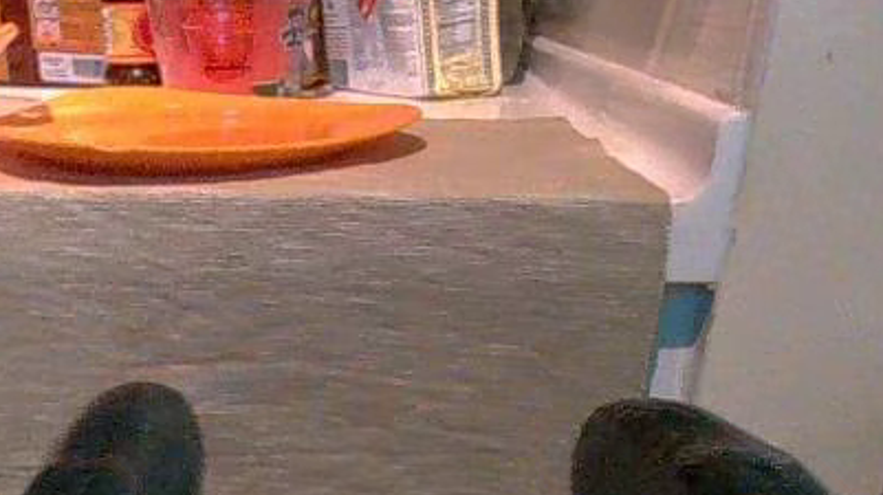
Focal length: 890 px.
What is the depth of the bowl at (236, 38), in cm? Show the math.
True size ~ 11.4 cm
Edges: (153, 38), (307, 38)
Size in the image = 307 - 153 = 154 px
Distance = focal length * true size / size in the image = 890 * 11.4 / 154 = 65.9 cm
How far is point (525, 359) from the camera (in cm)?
39.9
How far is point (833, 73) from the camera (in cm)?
34.3
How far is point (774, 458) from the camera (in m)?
0.077
